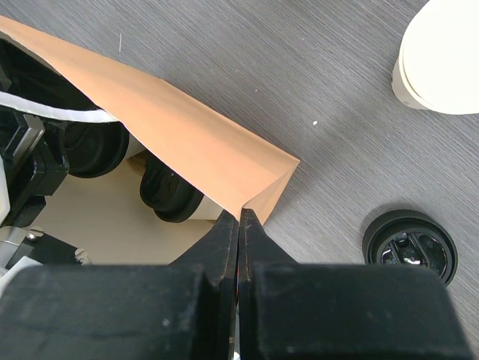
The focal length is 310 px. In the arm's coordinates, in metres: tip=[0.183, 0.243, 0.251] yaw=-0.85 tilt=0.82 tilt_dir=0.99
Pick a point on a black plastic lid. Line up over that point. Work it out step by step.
Black plastic lid: at (401, 237)
Spot straight below the gripper: (294, 175)
Gap right in the picture ~ 0.113 m
Gap up in the picture ~ -0.056 m
Picture right, in the arm's axes = (cos(yaw), sin(yaw)) = (cos(-0.85), sin(-0.85)) = (0.660, -0.751)
Picture up, in the arm's axes = (-sin(yaw), cos(yaw)) = (0.751, 0.660)
Move = gap right * picture right + gap up * picture up = 0.113 * (0.660, -0.751) + (-0.056) * (0.751, 0.660) = (0.033, -0.122) m
Goal = tip + move = (0.183, 0.243) + (0.033, -0.122) = (0.216, 0.121) m
Distance to move = sqrt(0.033**2 + (-0.122)**2) = 0.126 m
Lined up to begin with (within 0.02 m)? 0.126 >= 0.02, so no
